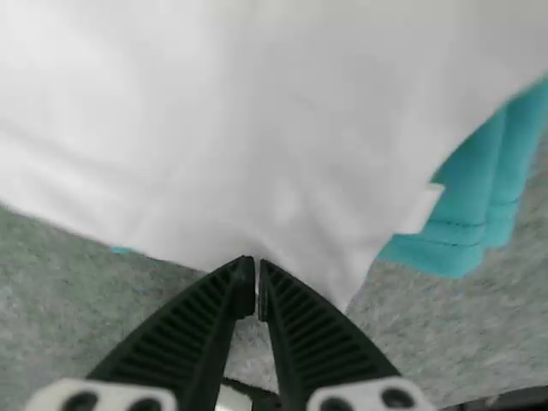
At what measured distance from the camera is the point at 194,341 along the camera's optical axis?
3.61 inches

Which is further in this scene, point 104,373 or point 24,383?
point 24,383

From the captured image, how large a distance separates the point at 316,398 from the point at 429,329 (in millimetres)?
167

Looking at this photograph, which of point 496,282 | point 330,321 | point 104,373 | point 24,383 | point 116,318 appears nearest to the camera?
point 104,373

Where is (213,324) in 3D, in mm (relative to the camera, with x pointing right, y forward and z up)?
(-17, 97, -30)

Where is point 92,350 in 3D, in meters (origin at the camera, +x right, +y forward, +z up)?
(-0.128, 0.260, -0.097)

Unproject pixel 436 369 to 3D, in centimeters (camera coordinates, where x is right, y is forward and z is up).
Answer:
(9.4, 23.7, -10.0)

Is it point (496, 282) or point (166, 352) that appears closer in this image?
point (166, 352)

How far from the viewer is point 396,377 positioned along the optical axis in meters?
0.082

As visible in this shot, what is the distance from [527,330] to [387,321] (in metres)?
0.076

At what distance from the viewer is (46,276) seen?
0.735 ft

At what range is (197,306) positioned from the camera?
0.102 meters

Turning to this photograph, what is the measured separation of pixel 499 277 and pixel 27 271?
0.258 m

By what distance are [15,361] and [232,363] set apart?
6.40 inches

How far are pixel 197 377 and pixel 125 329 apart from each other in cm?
18.2

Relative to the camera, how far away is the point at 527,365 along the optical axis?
230 mm

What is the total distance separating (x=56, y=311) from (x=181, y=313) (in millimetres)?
185

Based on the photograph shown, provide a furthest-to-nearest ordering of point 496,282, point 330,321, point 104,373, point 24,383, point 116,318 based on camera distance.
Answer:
point 24,383 > point 116,318 > point 496,282 > point 330,321 > point 104,373

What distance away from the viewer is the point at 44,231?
20.5 cm

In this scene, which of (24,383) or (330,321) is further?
(24,383)

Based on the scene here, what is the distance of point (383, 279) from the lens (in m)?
0.203

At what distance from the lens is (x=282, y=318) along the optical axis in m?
0.103

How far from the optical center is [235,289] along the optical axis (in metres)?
0.115
